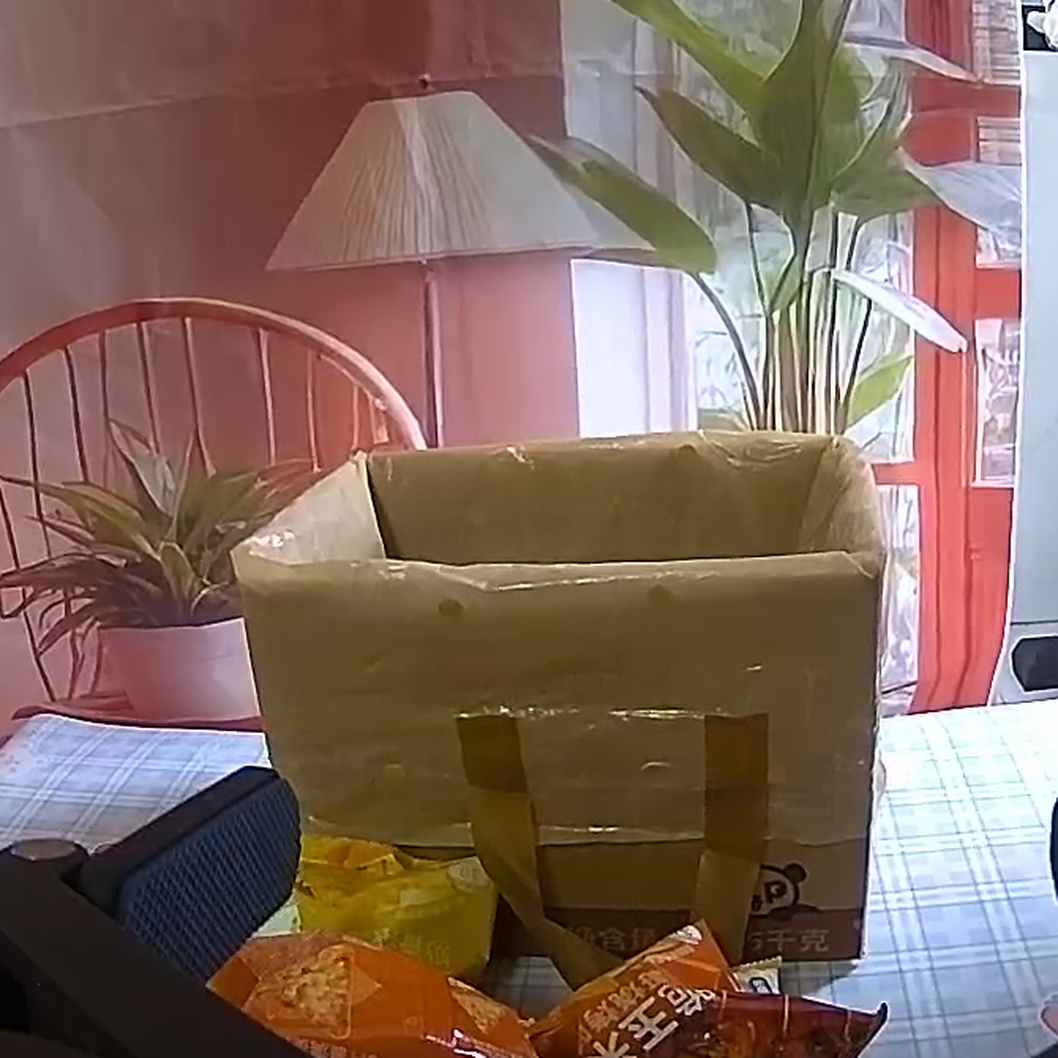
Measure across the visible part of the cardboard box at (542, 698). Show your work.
Real span ≈ 28.6 cm
Edges: (262, 704), (876, 693)
Apparent span = √((876 - 262)² + (704 - 693)²) = 614 px
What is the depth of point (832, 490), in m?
0.635
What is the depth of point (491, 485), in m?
0.702
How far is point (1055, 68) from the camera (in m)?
1.755
